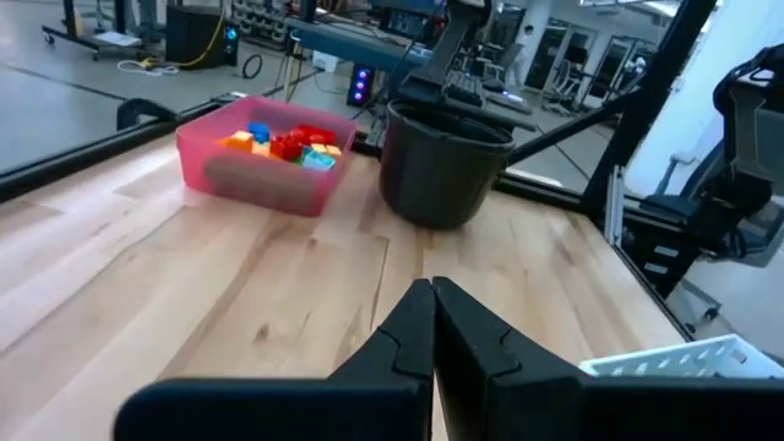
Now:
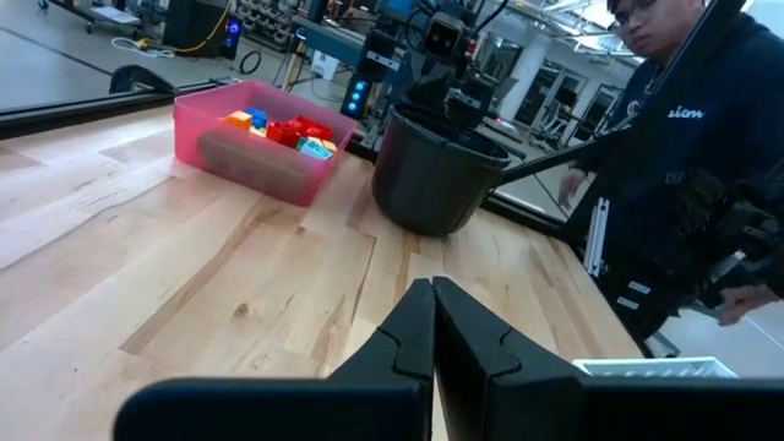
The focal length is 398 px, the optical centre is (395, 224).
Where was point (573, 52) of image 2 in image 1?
[579, 5]
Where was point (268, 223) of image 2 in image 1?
[281, 240]
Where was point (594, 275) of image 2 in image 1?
[617, 245]
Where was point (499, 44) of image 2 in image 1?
[500, 9]
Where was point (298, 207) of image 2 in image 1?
[308, 218]
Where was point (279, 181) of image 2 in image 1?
[287, 196]
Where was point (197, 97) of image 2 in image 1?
[198, 124]
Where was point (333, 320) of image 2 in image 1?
[352, 331]
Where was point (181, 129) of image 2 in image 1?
[186, 159]
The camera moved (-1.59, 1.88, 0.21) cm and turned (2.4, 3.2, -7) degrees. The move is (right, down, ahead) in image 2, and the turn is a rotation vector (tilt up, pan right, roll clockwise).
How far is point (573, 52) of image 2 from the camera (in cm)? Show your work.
Same point in image 1: (579, 5)
Lens distortion: small
Corrected for the turn = (579, 5) rotated by (-2.4, -3.2, 7) degrees = (572, 53)
Disparity in x = 572 - 573 = -1 px, too small to triangulate
Estimated depth ≈ 408.0 cm
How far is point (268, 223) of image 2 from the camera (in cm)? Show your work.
Same point in image 1: (281, 240)
Lens distortion: small
Corrected for the turn = (281, 240) rotated by (-2.4, -3.2, 7) degrees = (254, 241)
Disparity in y = 241 - 223 = 18 px
Pixels from centre = 241 - 224 = 17 px
Depth = (focal length × move down - pixels from centre × move ahead) / disparity = (398 × 1.88 - 17 × 0.21) / 18 = (748.24 - 3.57) / 18 = 744.67 / 18 = 41.4 cm
